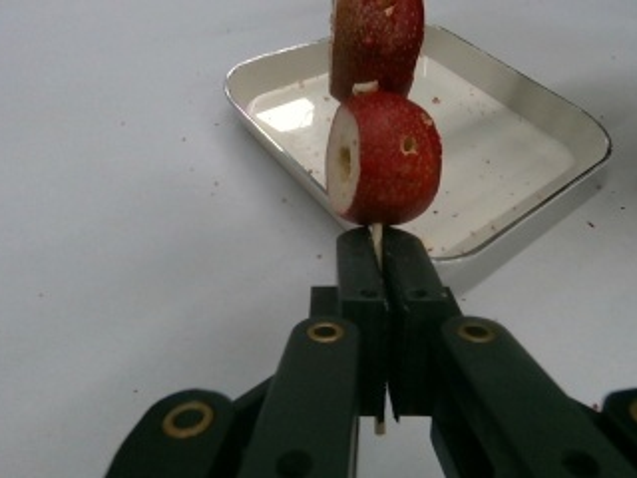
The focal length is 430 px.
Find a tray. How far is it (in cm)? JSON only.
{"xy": [524, 144], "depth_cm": 22.5}
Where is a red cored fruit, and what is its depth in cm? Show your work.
Pixel: (385, 144)
Opposite edges: (384, 92), (384, 224)
Span in the image = 224 − 92 = 132 px
Physical span ≈ 2.9 cm
Distance from the camera = focal length × physical span ÷ span in the image = 430 × 2.9 ÷ 132 = 9.4 cm
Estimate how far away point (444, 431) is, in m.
0.071
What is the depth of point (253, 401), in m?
0.066
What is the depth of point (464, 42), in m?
0.256
